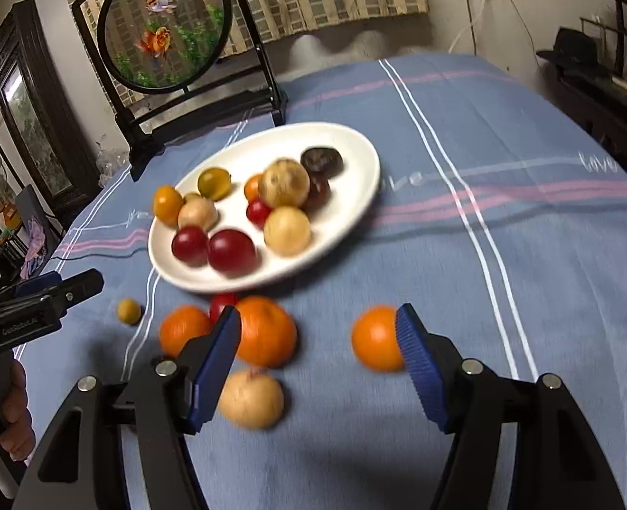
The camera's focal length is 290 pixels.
> How far apart are the big orange at (265, 336) and the spot at (408, 424) in real space, point to point?
~0.099 m
> Depth of the pale fruit at (251, 397) from the viewer?
~0.150 m
> What's the z-distance of the white plate at (362, 149) from the camera?
~0.282 m
> What is the distance between the camera and the spot at (408, 424)?
~0.139 m
> depth from camera for the big orange at (265, 336)
~0.167 m
